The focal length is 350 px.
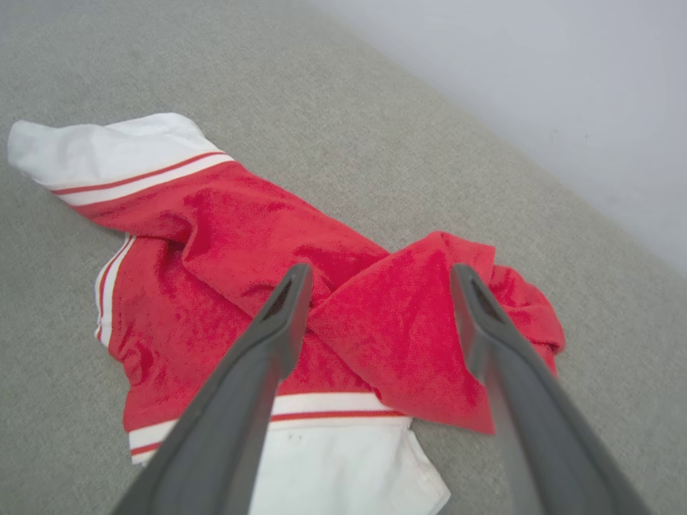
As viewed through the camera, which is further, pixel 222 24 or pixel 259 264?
pixel 222 24

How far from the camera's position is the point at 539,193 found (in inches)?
13.15

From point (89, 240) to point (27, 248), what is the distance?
45mm

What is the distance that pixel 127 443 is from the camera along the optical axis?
20.8cm

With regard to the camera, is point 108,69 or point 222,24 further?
point 222,24

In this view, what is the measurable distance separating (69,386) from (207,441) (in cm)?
22.0

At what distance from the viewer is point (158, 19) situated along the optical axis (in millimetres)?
413

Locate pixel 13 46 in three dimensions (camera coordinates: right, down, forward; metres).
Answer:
(-0.346, -0.221, 0.373)

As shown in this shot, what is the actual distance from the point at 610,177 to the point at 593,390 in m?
0.380

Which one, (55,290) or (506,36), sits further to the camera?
(506,36)

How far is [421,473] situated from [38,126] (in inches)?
13.48

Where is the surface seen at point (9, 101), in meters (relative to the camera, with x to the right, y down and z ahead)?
(-0.305, -0.142, 0.330)

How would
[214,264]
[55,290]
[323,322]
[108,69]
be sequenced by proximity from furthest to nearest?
[108,69] > [55,290] > [214,264] > [323,322]

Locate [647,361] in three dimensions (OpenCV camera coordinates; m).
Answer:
(0.236, 0.082, 0.246)

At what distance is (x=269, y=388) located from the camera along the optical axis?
0.256 feet

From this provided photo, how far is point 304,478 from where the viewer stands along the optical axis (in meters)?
0.196

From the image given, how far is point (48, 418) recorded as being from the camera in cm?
21.5

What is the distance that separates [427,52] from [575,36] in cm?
24.0

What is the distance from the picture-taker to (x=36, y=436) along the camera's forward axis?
21.2cm

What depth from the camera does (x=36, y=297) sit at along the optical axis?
0.247 meters

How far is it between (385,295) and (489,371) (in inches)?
4.83

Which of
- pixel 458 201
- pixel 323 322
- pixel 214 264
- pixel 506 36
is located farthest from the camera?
pixel 506 36

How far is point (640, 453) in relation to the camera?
211 millimetres
